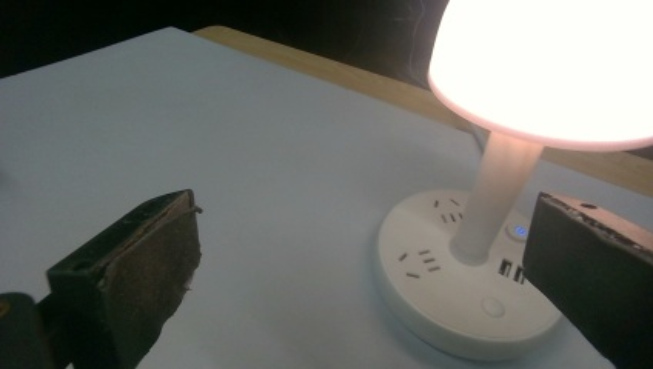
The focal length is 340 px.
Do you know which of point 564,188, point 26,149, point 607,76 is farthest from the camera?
point 26,149

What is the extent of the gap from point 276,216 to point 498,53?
0.200m

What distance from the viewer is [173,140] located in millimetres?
351

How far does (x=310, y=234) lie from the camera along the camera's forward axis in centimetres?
26.1

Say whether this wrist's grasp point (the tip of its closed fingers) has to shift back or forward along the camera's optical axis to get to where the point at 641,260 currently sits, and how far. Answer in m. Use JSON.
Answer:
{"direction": "back", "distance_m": 0.051}

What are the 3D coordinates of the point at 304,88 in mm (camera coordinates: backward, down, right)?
(-429, -123, -28)

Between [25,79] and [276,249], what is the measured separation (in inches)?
18.29

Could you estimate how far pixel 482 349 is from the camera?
0.583 ft

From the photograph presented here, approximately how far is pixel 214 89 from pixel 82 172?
7.16 inches

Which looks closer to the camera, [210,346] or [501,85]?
[501,85]

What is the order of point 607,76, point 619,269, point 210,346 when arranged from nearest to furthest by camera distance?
point 619,269 < point 607,76 < point 210,346

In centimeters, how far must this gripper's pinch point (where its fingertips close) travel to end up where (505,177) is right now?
8.8

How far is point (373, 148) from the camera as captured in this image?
339 mm

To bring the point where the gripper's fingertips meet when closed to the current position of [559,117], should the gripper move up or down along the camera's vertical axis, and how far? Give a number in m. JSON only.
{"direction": "up", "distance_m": 0.029}

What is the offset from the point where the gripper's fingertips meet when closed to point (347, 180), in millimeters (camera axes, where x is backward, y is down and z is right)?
(-192, -10, 10)

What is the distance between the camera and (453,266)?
20.4cm

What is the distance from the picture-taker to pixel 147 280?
0.065m

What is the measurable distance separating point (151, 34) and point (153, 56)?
0.315ft

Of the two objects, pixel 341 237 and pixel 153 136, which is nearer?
pixel 341 237

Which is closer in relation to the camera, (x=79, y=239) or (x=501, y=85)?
(x=501, y=85)

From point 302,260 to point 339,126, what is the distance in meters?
0.174

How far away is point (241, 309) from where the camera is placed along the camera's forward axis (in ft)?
0.709

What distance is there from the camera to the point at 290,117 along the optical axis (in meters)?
0.380

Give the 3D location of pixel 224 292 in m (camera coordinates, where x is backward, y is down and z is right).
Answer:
(-0.225, 0.073, -0.068)

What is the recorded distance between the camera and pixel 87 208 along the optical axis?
281 mm

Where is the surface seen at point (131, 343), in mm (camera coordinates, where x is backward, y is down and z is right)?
(-61, 29, -35)

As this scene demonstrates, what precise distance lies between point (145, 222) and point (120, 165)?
0.987 ft
